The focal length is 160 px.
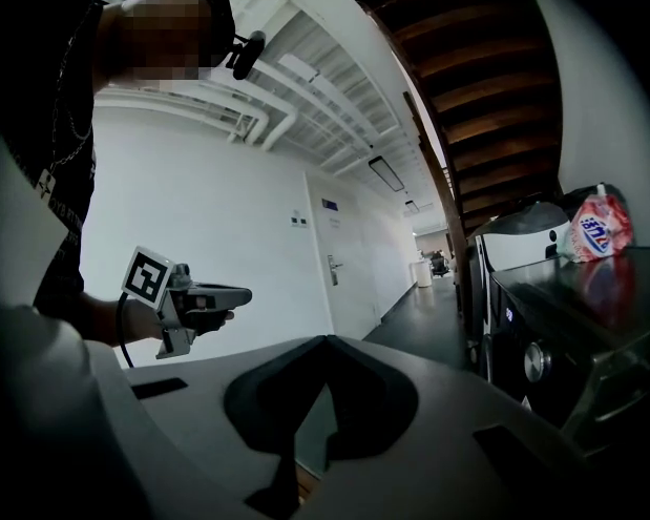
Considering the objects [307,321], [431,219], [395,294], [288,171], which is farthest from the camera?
[431,219]

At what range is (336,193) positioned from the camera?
2079mm

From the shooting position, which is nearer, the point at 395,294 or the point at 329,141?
the point at 329,141

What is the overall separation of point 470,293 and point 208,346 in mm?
2420

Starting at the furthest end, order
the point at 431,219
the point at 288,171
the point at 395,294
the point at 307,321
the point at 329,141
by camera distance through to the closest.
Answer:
the point at 431,219
the point at 395,294
the point at 329,141
the point at 288,171
the point at 307,321

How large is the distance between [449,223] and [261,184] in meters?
1.995

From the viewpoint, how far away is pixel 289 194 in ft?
4.753

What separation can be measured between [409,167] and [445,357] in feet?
9.772

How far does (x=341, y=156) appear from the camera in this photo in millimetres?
1723

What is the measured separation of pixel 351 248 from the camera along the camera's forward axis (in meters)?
2.065

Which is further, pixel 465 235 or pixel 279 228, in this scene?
pixel 465 235

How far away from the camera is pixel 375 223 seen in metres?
2.903

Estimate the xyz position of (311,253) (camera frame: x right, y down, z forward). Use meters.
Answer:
(-0.132, -0.061, 1.515)

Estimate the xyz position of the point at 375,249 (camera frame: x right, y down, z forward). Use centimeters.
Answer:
(87.4, -18.2, 265.3)

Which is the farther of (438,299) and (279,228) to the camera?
(438,299)

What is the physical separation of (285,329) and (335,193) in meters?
1.764

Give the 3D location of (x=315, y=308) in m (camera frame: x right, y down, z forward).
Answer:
(-0.087, 0.446, 1.415)

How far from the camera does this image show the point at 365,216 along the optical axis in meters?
2.629

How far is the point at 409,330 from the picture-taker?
6.048 ft

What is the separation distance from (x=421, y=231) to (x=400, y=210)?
933 mm

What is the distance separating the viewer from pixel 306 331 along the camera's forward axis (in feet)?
4.218

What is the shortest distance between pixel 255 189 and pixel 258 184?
0.217 feet

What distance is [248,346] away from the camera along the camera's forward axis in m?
0.916
